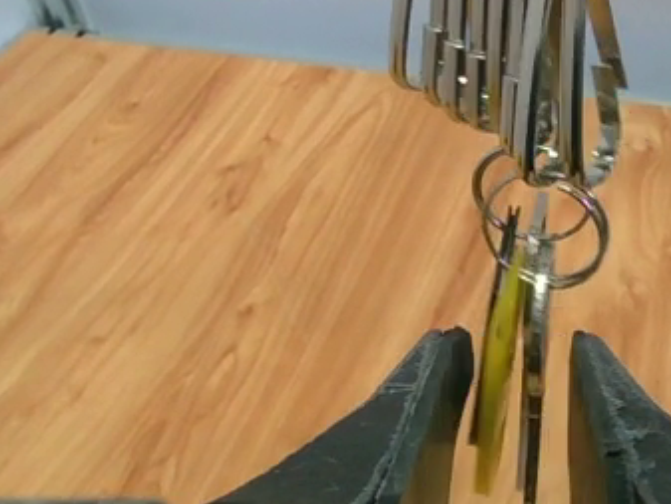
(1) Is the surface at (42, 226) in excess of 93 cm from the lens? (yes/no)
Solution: No
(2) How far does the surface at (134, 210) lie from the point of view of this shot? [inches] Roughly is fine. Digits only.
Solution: 24
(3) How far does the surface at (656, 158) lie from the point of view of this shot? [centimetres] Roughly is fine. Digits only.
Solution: 57
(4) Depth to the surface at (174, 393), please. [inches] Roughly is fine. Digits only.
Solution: 19
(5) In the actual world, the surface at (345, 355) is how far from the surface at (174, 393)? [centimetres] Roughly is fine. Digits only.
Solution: 9
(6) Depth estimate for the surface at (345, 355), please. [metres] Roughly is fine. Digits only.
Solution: 0.49
